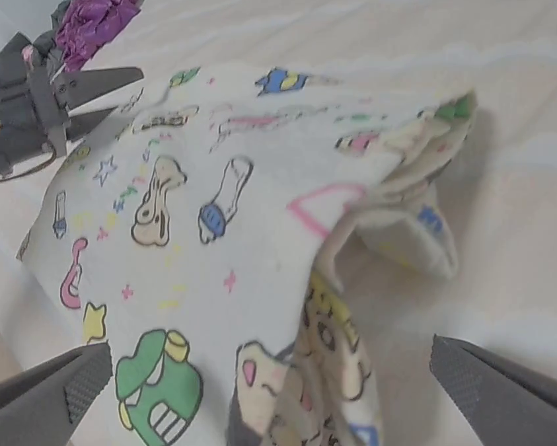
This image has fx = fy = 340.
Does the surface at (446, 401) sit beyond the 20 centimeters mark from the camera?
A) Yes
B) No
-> B
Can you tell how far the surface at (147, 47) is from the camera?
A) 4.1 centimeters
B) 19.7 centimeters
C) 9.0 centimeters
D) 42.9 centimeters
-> D
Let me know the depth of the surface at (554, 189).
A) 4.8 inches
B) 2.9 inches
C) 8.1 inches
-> A
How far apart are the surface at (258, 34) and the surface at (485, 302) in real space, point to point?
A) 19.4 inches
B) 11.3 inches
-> B
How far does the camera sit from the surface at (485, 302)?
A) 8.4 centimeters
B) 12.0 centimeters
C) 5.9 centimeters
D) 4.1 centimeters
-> B
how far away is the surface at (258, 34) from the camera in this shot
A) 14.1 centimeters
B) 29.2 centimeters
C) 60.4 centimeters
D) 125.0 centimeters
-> B
